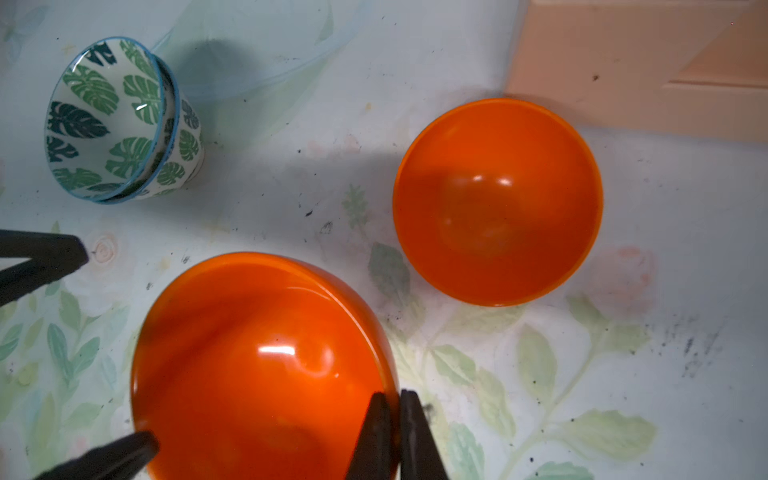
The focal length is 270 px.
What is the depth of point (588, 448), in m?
0.179
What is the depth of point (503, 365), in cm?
19.5
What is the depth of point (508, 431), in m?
0.190
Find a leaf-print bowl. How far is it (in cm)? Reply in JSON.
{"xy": [105, 119], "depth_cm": 24.7}
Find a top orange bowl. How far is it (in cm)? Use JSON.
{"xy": [497, 199], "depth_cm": 19.5}
